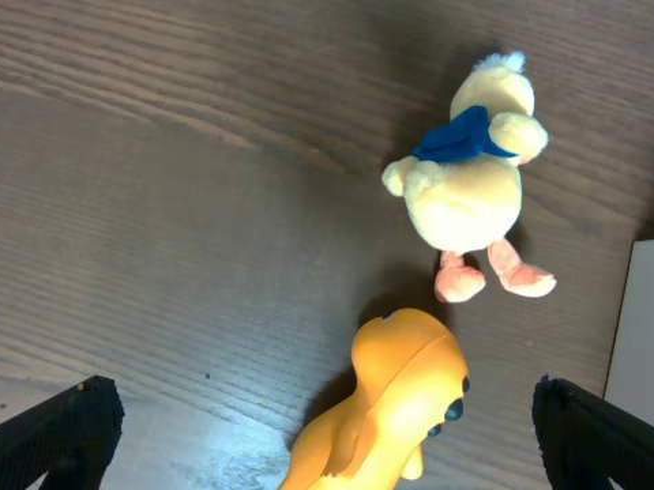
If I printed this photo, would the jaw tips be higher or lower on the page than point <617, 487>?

higher

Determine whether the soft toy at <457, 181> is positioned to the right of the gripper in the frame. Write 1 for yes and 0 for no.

1

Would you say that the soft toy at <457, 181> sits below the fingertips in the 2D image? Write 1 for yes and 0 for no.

0

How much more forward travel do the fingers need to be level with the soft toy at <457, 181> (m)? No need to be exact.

0.16

